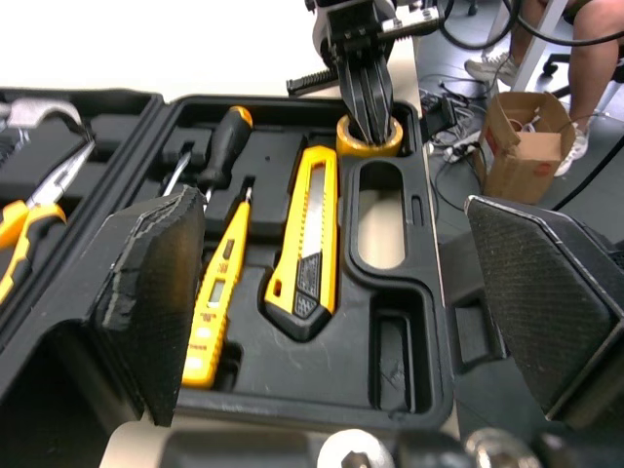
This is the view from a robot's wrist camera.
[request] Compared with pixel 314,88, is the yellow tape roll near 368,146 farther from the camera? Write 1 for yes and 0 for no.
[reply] 0
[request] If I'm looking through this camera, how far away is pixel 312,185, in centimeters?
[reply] 24.3 centimeters
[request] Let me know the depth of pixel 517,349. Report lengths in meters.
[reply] 0.080 meters
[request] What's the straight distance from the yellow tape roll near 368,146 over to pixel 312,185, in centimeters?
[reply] 4.7 centimeters
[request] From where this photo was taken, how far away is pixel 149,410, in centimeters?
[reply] 6.7 centimeters
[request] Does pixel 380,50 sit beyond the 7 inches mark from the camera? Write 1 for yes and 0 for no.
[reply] 1
